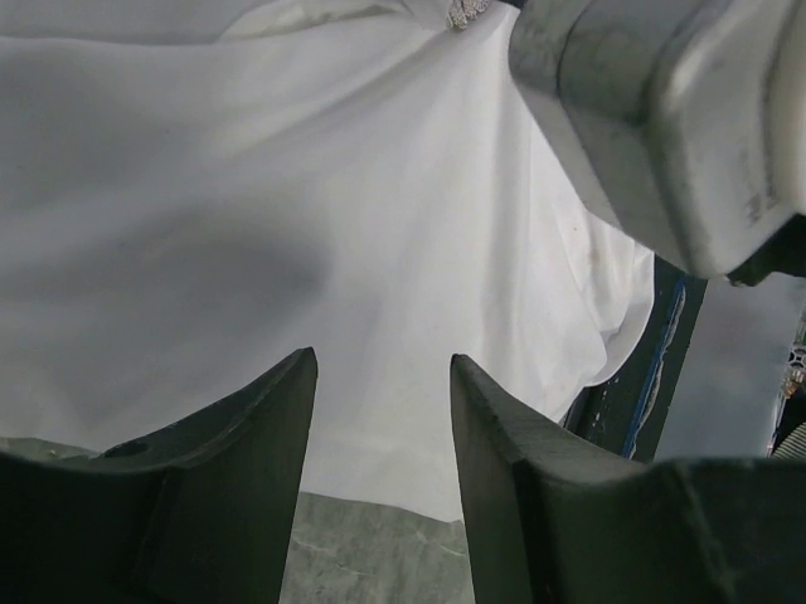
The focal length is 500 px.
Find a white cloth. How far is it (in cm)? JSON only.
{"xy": [345, 188], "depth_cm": 19.1}
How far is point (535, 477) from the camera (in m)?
0.060
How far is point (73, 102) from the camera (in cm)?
13.2
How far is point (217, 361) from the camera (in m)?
0.166
